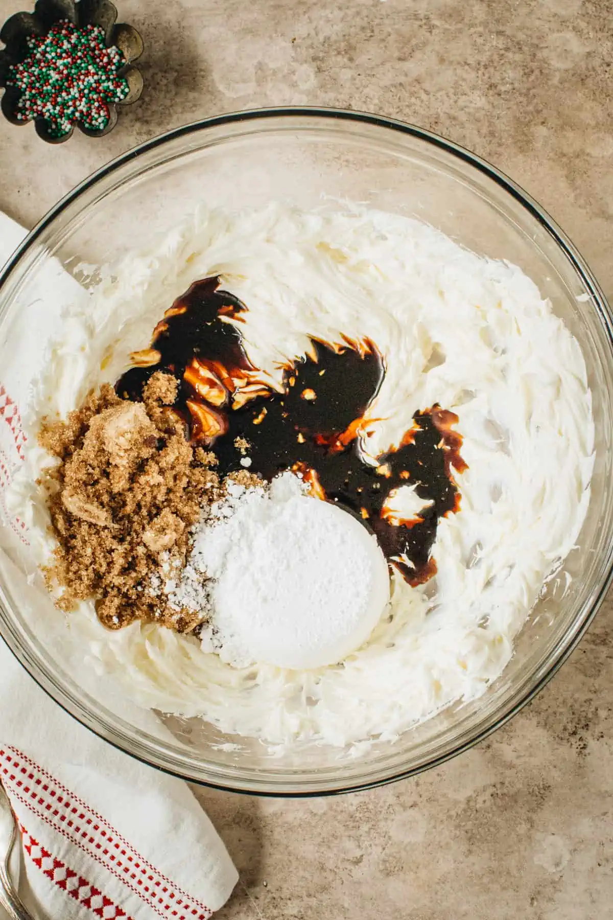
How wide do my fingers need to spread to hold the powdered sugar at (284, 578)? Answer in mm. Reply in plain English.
Probably around 66mm.
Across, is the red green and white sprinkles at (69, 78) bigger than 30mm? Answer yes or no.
Yes.
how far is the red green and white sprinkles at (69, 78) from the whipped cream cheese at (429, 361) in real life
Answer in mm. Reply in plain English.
About 167mm, straight-line.
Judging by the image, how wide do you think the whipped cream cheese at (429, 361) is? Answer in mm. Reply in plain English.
I'd estimate 210mm.
